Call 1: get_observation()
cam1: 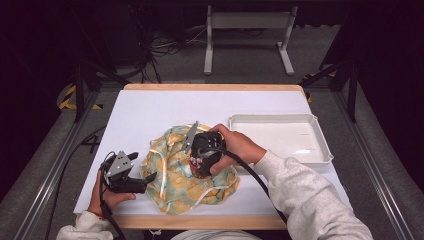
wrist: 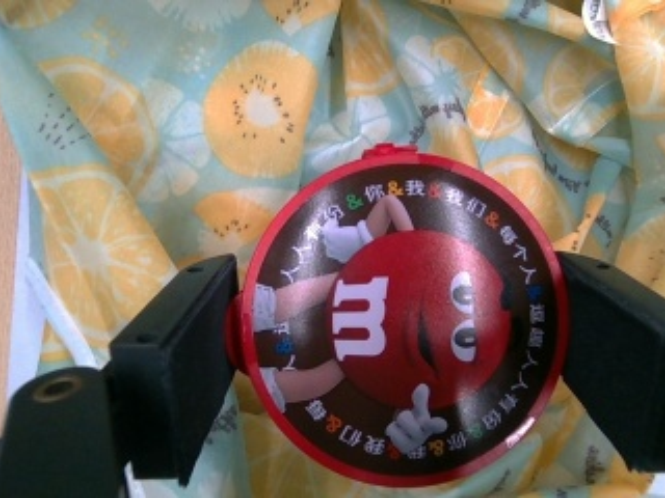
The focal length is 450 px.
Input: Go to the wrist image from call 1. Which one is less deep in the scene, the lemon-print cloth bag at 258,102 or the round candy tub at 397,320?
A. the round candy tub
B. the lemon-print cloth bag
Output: A.
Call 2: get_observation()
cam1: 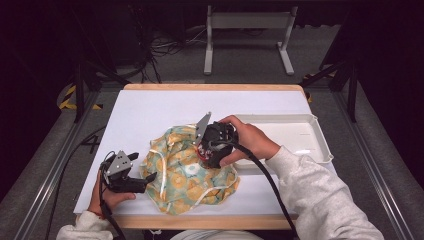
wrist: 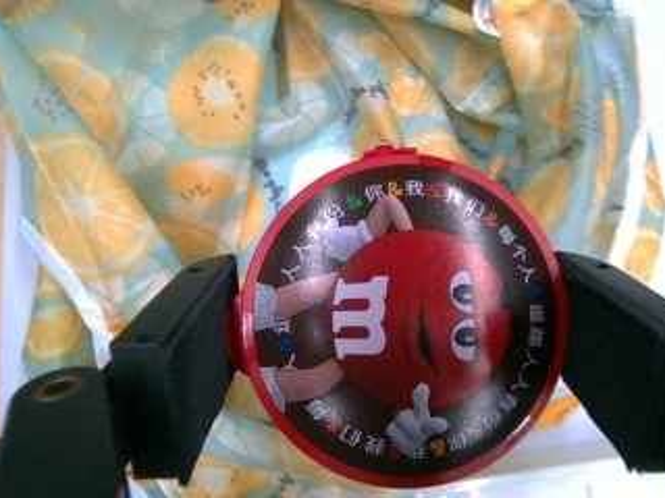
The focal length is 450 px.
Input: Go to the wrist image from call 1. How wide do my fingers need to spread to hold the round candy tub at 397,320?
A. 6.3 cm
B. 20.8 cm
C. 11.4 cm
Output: A.
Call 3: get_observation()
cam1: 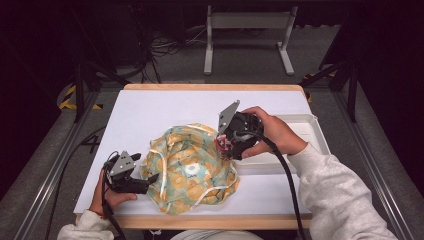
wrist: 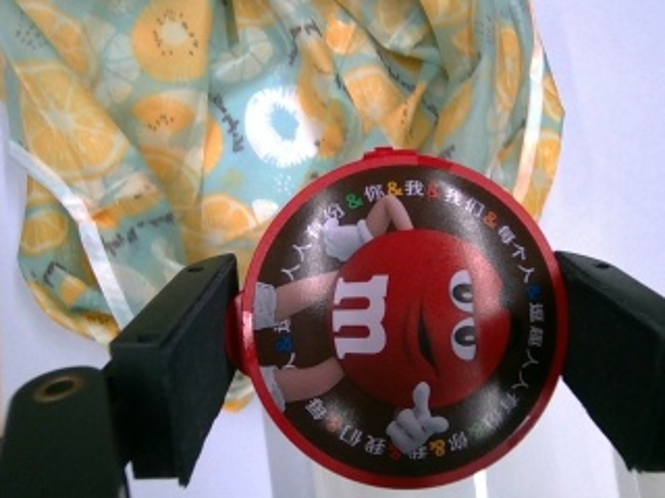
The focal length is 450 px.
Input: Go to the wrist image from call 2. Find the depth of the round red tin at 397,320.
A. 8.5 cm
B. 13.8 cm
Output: A.
